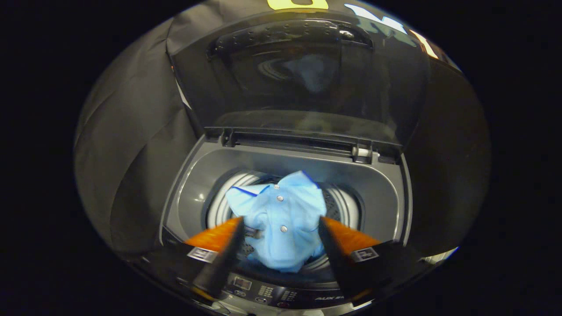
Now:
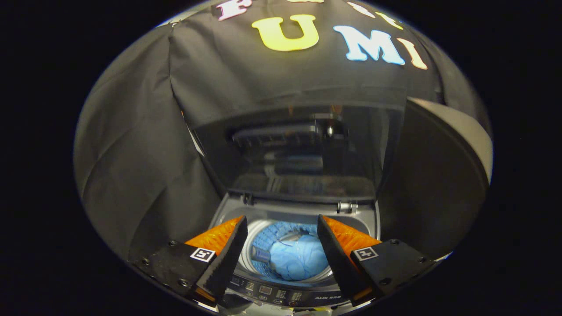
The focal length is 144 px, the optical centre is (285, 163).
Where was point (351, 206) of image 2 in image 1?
[371, 153]
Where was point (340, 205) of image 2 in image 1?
[356, 150]
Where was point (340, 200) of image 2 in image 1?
[356, 141]
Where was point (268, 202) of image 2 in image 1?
[255, 143]
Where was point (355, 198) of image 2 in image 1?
[377, 141]
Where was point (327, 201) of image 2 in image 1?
[338, 140]
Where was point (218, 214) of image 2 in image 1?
[189, 160]
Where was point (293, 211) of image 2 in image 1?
[289, 154]
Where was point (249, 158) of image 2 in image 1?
[234, 72]
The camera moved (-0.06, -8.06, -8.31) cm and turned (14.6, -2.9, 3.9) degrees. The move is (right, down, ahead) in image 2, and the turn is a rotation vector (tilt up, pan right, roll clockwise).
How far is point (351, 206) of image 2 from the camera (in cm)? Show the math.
In image 1: (371, 153)
Lens distortion: too large to triangulate
Estimated depth ~ 26.3 cm
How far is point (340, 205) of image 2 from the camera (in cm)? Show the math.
In image 1: (356, 150)
Lens distortion: too large to triangulate
Estimated depth ~ 27.0 cm
